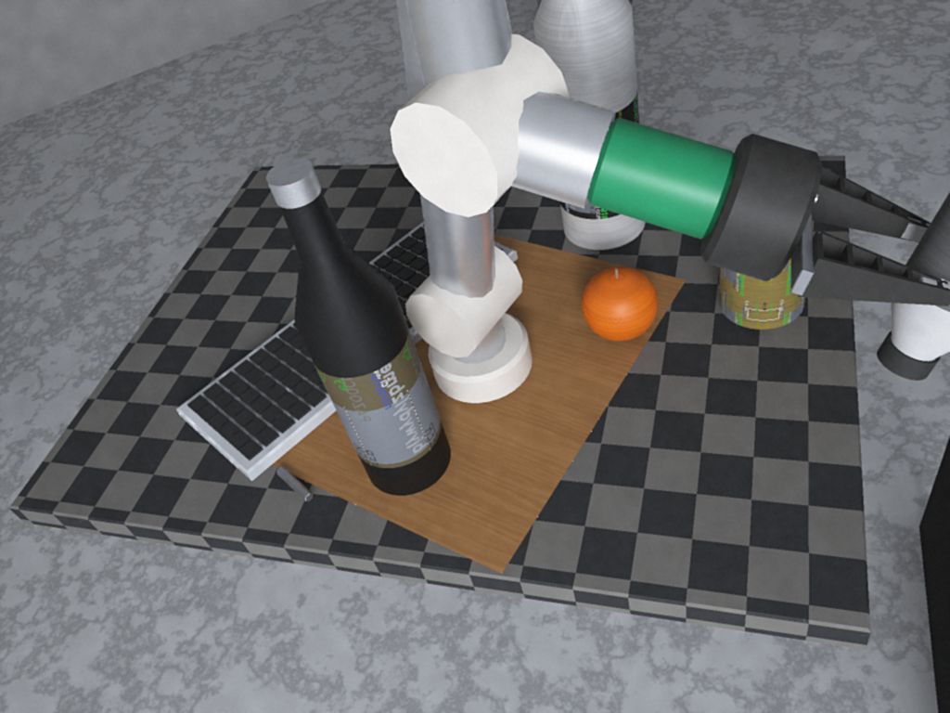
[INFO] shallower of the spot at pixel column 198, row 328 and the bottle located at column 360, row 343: The bottle located at column 360, row 343
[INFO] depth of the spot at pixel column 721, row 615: 0.59 m
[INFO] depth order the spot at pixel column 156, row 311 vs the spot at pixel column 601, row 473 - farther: The spot at pixel column 156, row 311
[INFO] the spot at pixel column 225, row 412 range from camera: 0.80 m
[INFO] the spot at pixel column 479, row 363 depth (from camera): 0.75 m
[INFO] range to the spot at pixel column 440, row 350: 0.74 m
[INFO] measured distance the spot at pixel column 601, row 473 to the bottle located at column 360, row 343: 0.24 m
